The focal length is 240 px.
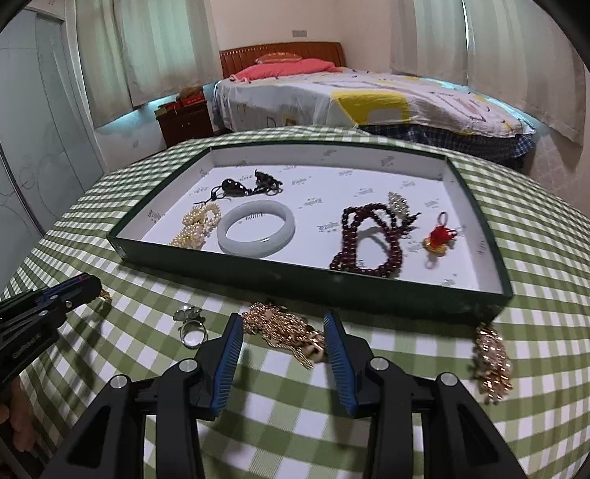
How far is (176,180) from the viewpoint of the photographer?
0.273 m

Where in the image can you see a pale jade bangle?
(256, 232)

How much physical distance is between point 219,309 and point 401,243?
0.149m

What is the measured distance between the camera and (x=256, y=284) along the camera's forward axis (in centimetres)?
15.4

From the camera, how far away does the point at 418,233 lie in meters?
0.191

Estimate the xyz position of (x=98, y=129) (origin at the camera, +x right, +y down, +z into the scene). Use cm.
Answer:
(-193.0, -117.3, 163.1)

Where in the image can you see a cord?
(229, 185)

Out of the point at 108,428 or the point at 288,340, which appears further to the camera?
the point at 288,340

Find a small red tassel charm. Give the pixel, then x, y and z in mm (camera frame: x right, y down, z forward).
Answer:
(439, 238), at (116, -3, 168)

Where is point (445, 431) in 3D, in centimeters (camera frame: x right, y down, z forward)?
(4.4, 5.3, 4.1)

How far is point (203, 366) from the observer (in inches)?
2.91

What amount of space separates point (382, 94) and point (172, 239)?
0.557 meters

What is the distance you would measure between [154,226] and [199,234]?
0.282ft

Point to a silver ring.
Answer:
[190, 328]

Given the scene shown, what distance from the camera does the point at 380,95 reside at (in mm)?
482

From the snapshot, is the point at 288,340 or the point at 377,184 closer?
the point at 288,340

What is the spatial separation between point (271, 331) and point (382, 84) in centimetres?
88.5

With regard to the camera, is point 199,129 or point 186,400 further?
point 199,129

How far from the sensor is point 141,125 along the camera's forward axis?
1.852 m

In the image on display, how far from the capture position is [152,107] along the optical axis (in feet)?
5.902

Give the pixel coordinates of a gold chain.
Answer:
[285, 332]

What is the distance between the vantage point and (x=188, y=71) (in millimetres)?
1707
